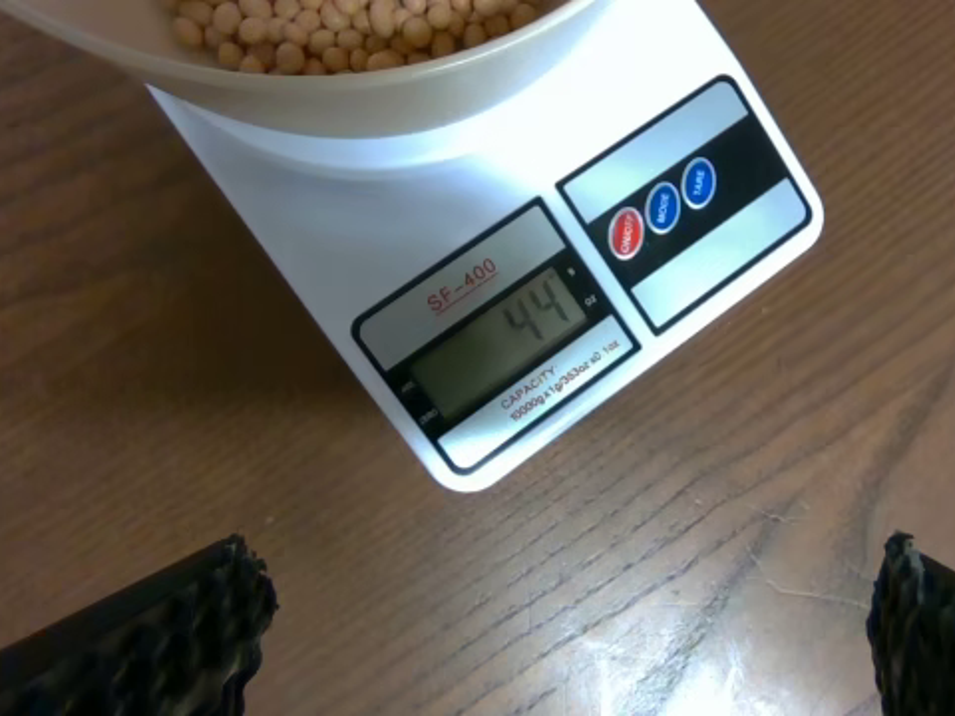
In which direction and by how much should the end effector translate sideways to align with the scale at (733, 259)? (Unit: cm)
5.2 to the right
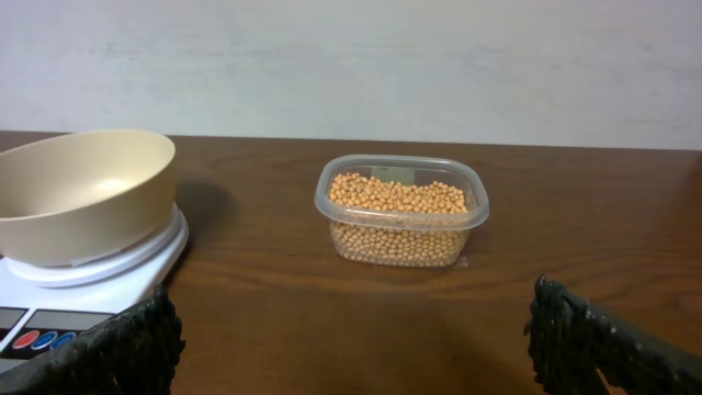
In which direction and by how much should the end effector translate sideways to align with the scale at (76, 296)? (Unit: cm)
22.0 to the left
